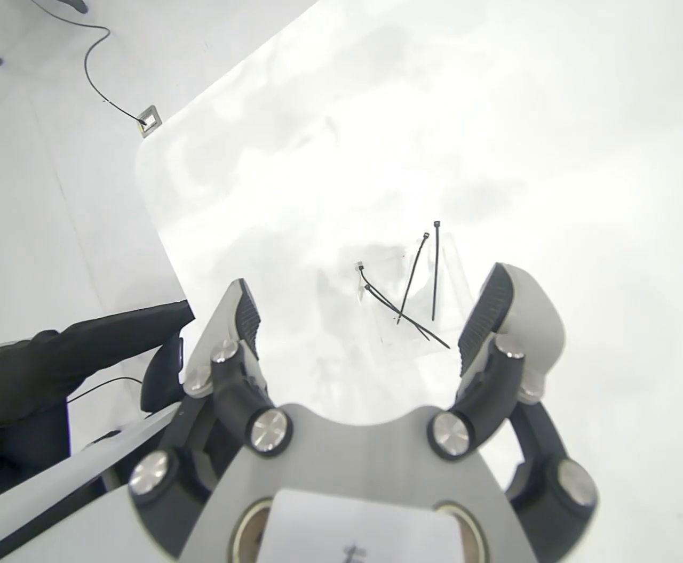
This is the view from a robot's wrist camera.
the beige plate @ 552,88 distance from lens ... No beige plate visible
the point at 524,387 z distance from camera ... 0.073 metres
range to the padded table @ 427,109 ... No padded table in view
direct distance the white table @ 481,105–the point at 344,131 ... 0.137 metres
